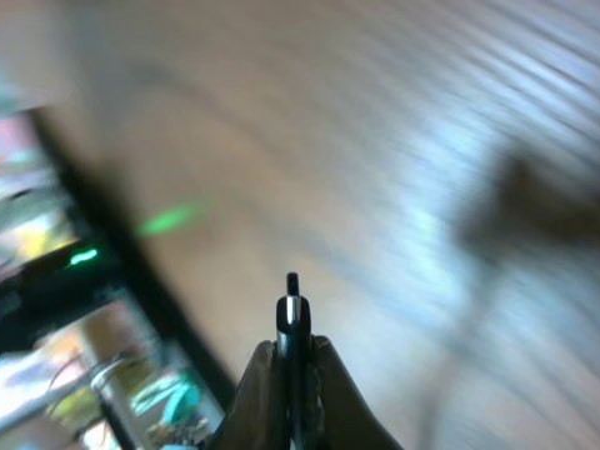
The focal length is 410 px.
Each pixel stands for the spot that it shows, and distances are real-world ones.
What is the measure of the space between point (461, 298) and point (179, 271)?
211 mm

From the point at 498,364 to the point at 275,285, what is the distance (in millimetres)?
97

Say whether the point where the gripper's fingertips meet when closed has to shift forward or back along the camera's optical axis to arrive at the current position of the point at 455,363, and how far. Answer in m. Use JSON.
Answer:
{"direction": "forward", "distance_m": 0.024}

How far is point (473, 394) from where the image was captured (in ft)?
0.392

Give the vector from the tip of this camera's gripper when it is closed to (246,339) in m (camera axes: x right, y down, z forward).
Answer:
(-0.026, 0.032, 0.139)

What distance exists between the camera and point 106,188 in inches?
13.12

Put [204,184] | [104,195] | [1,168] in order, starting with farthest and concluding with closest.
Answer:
[1,168] → [104,195] → [204,184]

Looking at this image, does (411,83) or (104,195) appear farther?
(104,195)

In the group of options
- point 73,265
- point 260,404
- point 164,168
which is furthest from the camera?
point 73,265

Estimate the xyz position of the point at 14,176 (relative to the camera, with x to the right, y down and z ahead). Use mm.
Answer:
(-648, -109, 883)

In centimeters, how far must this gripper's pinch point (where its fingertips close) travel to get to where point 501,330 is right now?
5.6

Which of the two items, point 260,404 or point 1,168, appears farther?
point 1,168

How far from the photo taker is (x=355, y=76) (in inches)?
4.04

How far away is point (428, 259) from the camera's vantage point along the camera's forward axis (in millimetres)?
111

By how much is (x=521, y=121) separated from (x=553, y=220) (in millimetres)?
21

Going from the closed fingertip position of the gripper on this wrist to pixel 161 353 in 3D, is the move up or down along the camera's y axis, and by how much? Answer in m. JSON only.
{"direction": "down", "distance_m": 0.069}

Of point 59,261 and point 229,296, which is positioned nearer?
point 229,296

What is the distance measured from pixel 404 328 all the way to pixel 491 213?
0.172ft

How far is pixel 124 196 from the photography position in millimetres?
305

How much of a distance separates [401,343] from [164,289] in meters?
0.237

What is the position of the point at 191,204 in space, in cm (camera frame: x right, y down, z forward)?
(-5.8, -1.1, 21.3)

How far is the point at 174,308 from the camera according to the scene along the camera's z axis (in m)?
0.322

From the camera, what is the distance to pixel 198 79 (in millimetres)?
157

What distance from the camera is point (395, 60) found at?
0.305 feet

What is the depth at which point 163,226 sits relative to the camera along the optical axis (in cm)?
26.3

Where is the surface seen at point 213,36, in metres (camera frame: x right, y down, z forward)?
(-0.030, -0.066, 0.139)

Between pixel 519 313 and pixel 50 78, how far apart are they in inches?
14.64
